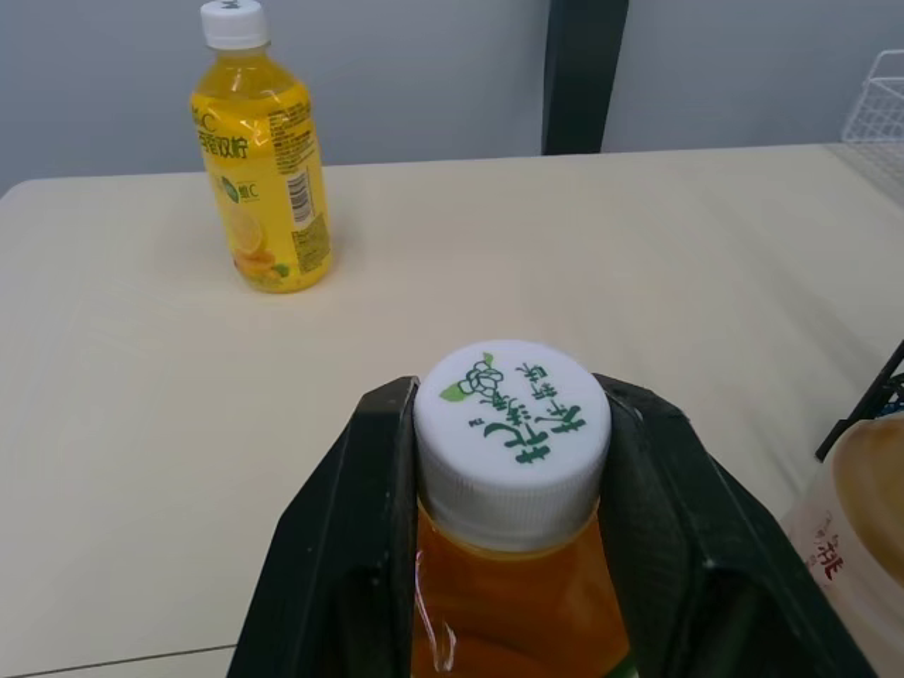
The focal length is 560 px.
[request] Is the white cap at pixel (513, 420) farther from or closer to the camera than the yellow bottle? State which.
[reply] closer
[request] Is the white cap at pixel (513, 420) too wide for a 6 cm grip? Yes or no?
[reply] no
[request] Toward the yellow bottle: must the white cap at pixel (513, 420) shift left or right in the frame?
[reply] left
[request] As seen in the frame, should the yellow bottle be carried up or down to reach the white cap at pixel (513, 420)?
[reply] down
